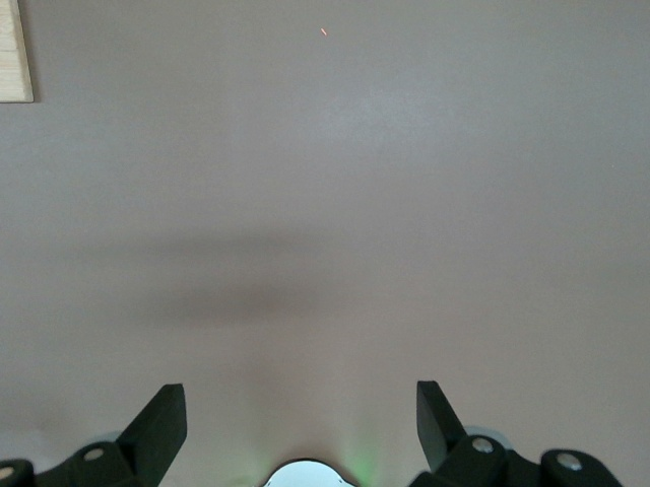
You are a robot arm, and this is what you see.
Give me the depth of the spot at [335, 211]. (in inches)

The camera is 23.5 inches from the spot at [335, 211].

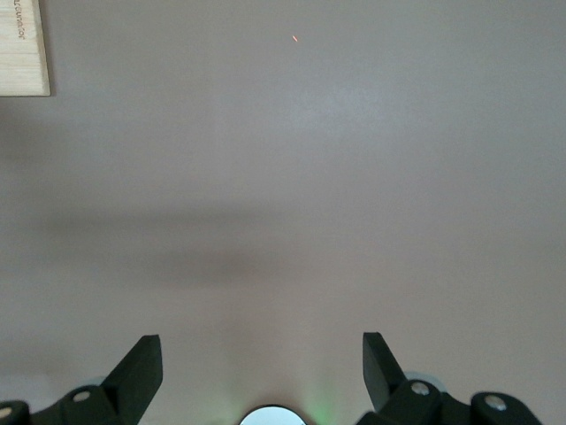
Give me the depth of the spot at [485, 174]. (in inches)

The camera is 23.8 inches from the spot at [485, 174].

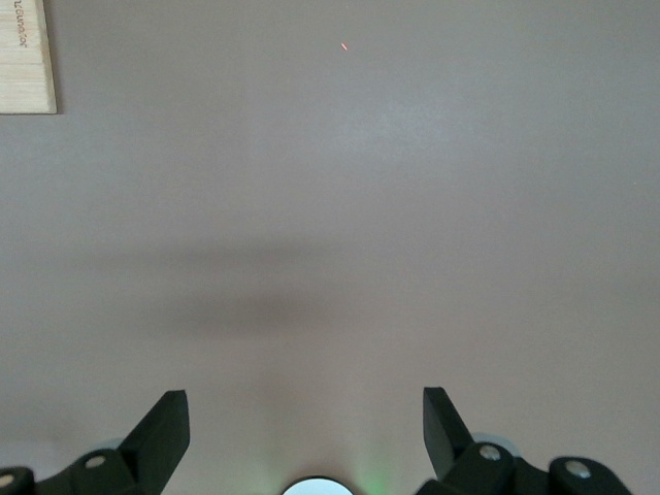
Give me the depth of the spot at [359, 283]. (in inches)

The camera is 24.4 inches from the spot at [359, 283].

